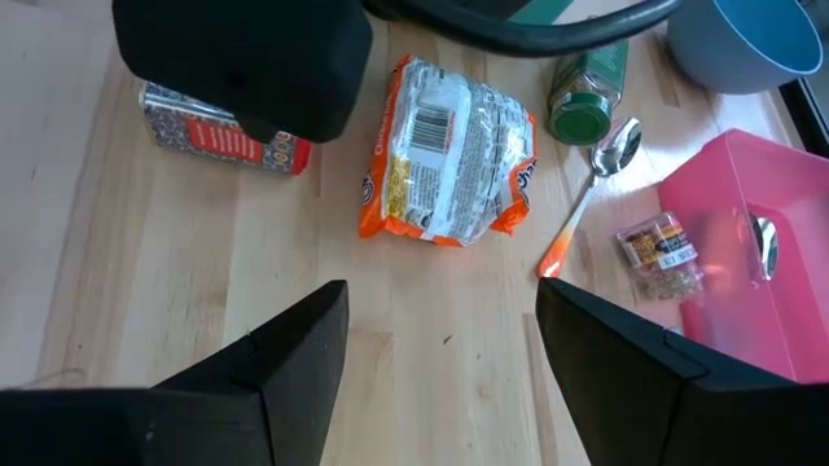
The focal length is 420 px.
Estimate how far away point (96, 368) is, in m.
0.190
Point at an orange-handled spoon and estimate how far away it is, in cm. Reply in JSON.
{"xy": [614, 150], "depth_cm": 33.2}
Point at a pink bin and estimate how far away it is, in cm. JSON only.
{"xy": [758, 319], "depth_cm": 26.8}
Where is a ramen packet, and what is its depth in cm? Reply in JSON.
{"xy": [454, 159], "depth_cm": 25.5}
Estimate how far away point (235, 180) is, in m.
0.242
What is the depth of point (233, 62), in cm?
10.2
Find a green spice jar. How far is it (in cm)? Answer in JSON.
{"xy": [588, 79], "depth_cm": 31.9}
